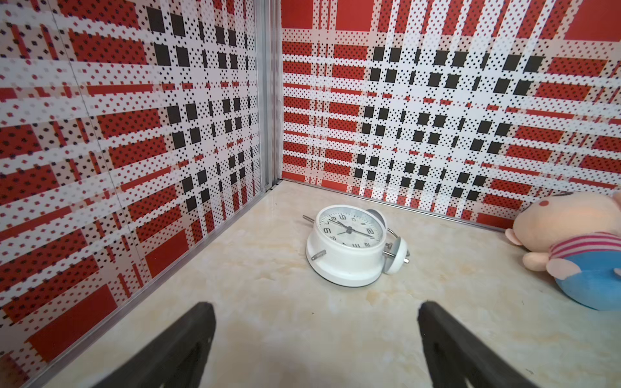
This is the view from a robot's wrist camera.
Camera distance of the alarm clock at (348, 256)? ~26.5 centimetres
How far away from the fingertips is the plush doll at (568, 228)? ~41.6 centimetres
Side offset from my fingertips to the alarm clock at (348, 256)? right: 4.2 centimetres
